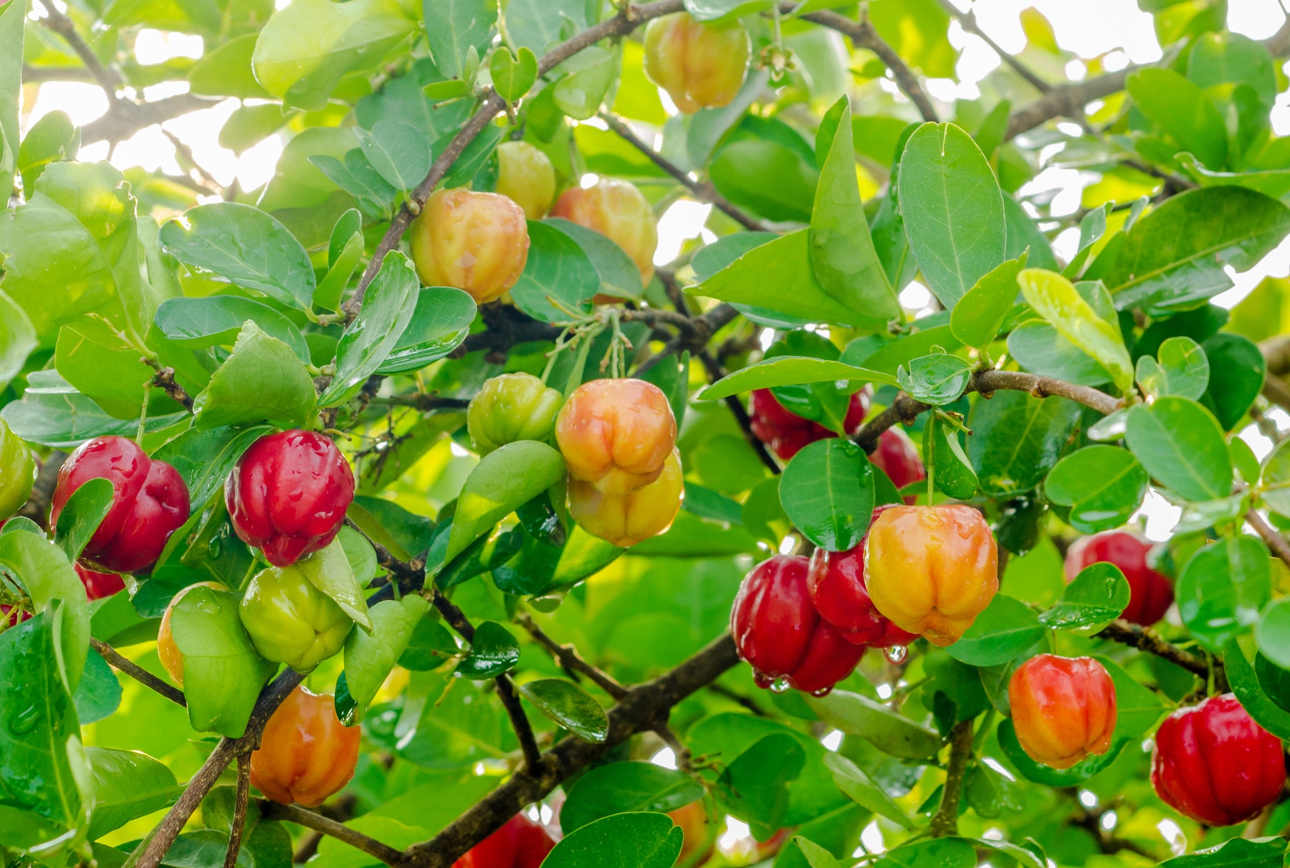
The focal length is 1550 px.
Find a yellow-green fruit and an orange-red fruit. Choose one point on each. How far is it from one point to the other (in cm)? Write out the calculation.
Yellow-green fruit: pixel (292, 618), depth: about 25.0 cm
Orange-red fruit: pixel (932, 569), depth: about 26.7 cm
Offset across the image: about 10.6 cm
Depth offset = 26.7 - 25.0 = 1.7 cm
Distance = sqrt(offset across the image^2 + depth offset^2) = sqrt(10.6^2 + 1.7^2) = 10.7 cm
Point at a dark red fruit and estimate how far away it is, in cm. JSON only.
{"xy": [130, 502], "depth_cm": 25.0}
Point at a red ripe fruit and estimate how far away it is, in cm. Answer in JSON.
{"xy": [851, 598], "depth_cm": 29.2}
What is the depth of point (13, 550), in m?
0.235
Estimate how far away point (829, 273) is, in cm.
28.3
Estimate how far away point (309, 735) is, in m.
0.296
